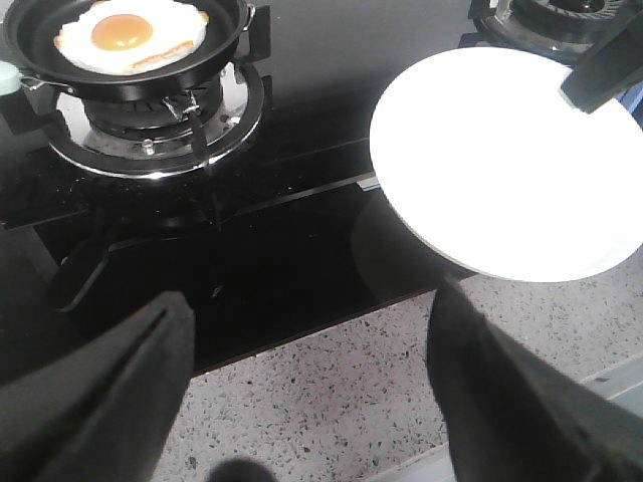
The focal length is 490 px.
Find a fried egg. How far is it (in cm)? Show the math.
Location: (124, 37)
Edges: (55, 37), (204, 37)
Span in pixels = 204 − 55 = 149 px
Actual span ≈ 10.3 cm
Depth = focal length × actual span ÷ span in pixels = 490 × 10.3 ÷ 149 = 33.9 cm
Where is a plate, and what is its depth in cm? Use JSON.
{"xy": [516, 183], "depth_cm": 31.5}
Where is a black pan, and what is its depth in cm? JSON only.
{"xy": [32, 20], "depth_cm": 35.4}
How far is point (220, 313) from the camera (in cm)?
30.1
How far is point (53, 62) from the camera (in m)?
0.334
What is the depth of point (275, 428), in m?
0.264
